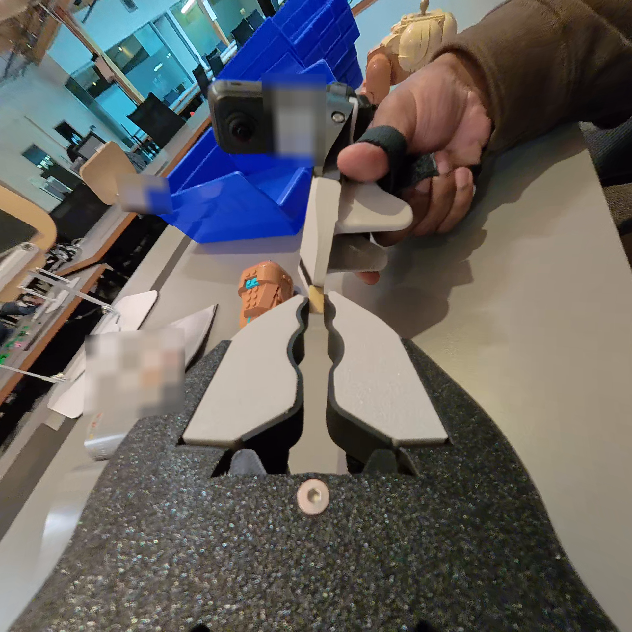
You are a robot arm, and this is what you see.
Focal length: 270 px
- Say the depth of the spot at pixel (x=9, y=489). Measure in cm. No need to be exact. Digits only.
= 37
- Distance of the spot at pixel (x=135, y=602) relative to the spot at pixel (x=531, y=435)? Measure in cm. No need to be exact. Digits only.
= 17
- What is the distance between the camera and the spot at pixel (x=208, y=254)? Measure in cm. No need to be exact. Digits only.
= 46
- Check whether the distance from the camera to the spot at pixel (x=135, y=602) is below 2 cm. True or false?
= false
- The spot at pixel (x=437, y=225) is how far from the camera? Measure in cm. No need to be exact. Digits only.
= 20
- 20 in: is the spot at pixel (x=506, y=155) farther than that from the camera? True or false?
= false
